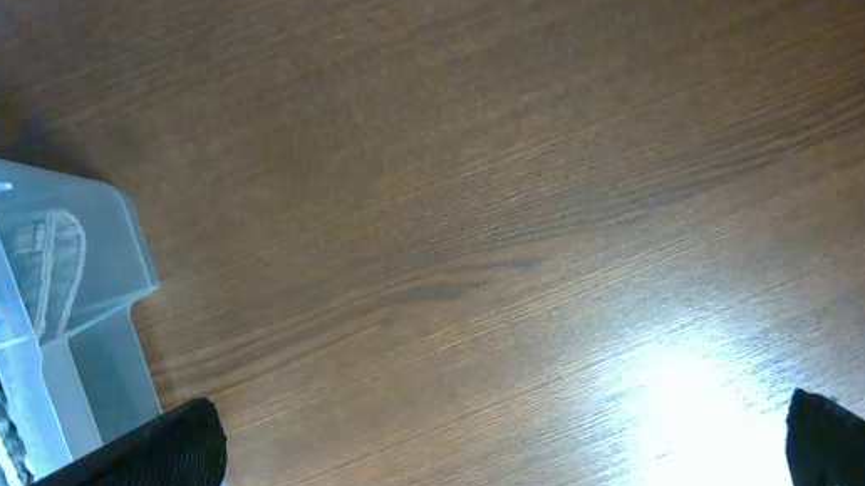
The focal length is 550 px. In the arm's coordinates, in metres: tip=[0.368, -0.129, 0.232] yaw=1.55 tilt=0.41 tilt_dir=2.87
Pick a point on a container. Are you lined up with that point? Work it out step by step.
Container: pixel (76, 381)
Where the gripper would land: (443, 275)
Offset right in the image ≈ -0.145 m
Offset up in the image ≈ -0.028 m
Image right, in the arm's axes = (cos(yaw), sin(yaw)) = (cos(1.55), sin(1.55)) = (0.021, 1.000)
Image up, in the arm's axes = (-sin(yaw), cos(yaw)) = (-1.000, 0.021)
Move = offset right × image right + offset up × image up = -0.145 × (0.021, 1.000) + (-0.028) × (-1.000, 0.021) = (0.025, -0.146) m
New position = tip + move = (0.368, -0.129) + (0.025, -0.146) = (0.393, -0.275) m
Distance to move = √(0.025² + (-0.146)²) = 0.148 m
Lined up (within 0.02 m)? 0.148 ≥ 0.02, so no
